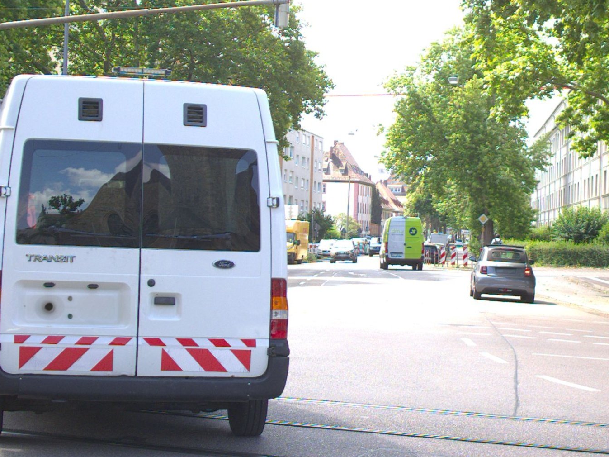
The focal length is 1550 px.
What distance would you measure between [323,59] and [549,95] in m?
14.8

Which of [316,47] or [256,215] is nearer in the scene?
[256,215]

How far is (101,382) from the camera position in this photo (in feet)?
30.1

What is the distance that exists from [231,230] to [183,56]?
227 ft

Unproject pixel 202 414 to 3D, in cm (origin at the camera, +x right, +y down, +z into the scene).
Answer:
(-63, 114, 961)

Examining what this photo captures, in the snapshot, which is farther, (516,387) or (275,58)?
(275,58)

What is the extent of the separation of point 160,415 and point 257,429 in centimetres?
62

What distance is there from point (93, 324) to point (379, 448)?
213 cm

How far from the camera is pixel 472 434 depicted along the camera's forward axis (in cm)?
1100

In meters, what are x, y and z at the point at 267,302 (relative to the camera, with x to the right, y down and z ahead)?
(-0.22, 0.44, 9.33)

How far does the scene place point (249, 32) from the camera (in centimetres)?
6917

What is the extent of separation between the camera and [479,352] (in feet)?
61.5

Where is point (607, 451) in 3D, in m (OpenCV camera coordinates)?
(2.04, 1.49, 10.38)

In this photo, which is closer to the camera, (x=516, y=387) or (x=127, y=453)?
(x=127, y=453)

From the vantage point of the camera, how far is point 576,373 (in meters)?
16.3

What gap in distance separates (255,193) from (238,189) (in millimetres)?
334

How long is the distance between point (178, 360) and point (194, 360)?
0.32 feet

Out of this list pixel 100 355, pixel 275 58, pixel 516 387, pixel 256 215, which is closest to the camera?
pixel 100 355

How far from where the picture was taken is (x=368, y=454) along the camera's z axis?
9910 millimetres

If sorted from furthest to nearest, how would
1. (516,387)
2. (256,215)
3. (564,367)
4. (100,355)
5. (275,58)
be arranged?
(275,58)
(564,367)
(516,387)
(256,215)
(100,355)

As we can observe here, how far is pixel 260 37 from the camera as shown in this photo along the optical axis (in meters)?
72.2

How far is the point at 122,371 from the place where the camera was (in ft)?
30.0

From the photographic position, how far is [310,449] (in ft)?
32.4
